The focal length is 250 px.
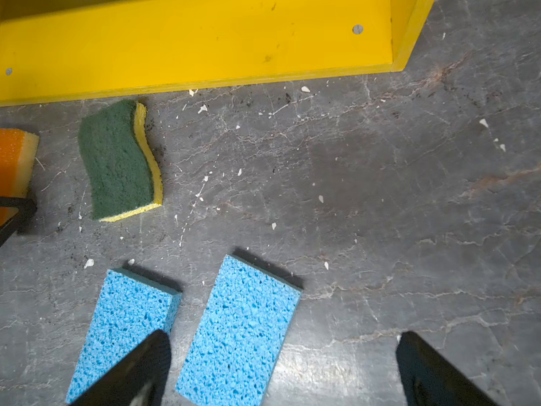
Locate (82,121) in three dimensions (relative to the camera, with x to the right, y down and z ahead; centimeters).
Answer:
(-20.2, -8.2, 28.0)

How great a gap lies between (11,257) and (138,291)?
0.616 ft

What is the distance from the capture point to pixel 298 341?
216mm

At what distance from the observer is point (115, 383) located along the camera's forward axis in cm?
7.1

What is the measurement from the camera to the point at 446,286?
0.19 metres

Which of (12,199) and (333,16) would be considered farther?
(12,199)

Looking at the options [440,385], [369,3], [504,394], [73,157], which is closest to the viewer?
[440,385]

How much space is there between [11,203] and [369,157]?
0.37m

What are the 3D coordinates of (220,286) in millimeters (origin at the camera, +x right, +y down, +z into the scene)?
(-44, 69, 225)

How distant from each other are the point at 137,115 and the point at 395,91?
0.864 feet

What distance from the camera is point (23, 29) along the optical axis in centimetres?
33.3

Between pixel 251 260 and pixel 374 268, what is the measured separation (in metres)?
0.11

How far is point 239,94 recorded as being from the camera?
0.856 ft

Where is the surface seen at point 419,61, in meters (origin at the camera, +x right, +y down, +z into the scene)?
(0.140, -0.124, 0.219)

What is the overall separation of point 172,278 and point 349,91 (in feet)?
0.80

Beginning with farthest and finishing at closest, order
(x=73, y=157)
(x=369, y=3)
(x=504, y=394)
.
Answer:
(x=73, y=157), (x=369, y=3), (x=504, y=394)

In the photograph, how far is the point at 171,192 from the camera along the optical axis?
26.6cm

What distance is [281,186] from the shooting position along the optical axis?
0.24 m

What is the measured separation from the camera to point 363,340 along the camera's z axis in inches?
8.00

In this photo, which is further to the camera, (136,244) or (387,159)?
(136,244)

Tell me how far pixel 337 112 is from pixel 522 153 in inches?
6.19

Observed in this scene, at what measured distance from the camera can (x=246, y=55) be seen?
0.825 feet
